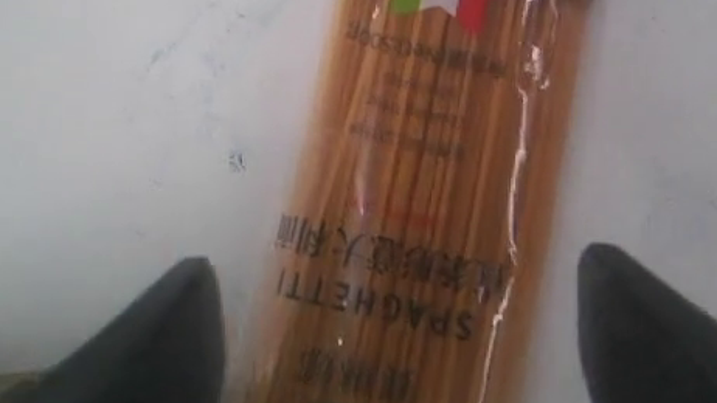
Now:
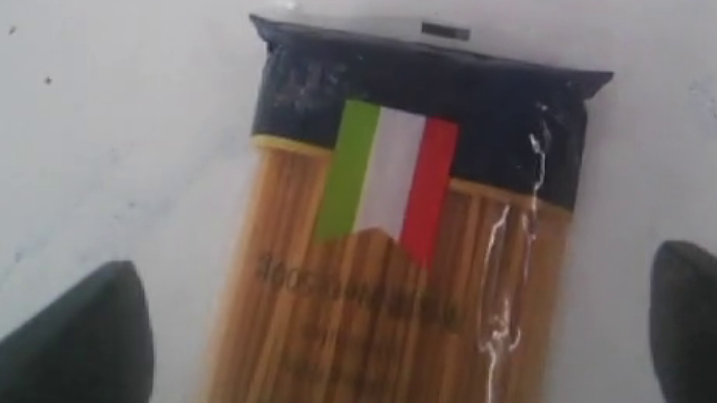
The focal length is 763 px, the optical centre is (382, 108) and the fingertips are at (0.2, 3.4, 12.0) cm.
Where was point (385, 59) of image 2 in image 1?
out of view
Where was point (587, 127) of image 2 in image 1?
out of view
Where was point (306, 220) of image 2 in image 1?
[384, 0]
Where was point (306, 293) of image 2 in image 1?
[386, 51]
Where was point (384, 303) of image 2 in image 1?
[444, 59]
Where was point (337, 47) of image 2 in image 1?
out of view
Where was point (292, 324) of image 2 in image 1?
[376, 72]
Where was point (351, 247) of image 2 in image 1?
[419, 19]
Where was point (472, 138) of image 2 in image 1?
out of view
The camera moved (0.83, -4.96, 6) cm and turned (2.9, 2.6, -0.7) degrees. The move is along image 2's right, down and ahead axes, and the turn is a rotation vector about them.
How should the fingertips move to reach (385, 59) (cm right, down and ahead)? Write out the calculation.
Same point in image 1: out of view, so can't triangulate
Depth by eye ≈ 20.0 cm
Right of the camera = (x - centre x) × depth / focal length = (385 - 382) × 20.0 / 763 = 0.1 cm
Down from the camera = (y - centre y) × depth / focal length = (59 - 108) × 20.0 / 763 = -1.3 cm
Offset = (right, down, depth) - fingertips = (0.1, -1.3, 20.0) - (0.2, 3.4, 12.0) = (-0.1, -4.7, 8.0) cm
Between the fingers? no
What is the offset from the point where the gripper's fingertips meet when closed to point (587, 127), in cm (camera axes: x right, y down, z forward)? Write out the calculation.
Same point in image 1: out of view, so can't triangulate
Depth by eye ≈ 20.1 cm
Right of the camera = (x - centre x) × depth / focal length = (587 - 382) × 20.1 / 763 = 5.4 cm
Down from the camera = (y - centre y) × depth / focal length = (127 - 108) × 20.1 / 763 = 0.5 cm
Offset = (right, down, depth) - fingertips = (5.4, 0.5, 20.1) - (0.2, 3.4, 12.0) = (5.2, -2.9, 8.1) cm
Between the fingers? no
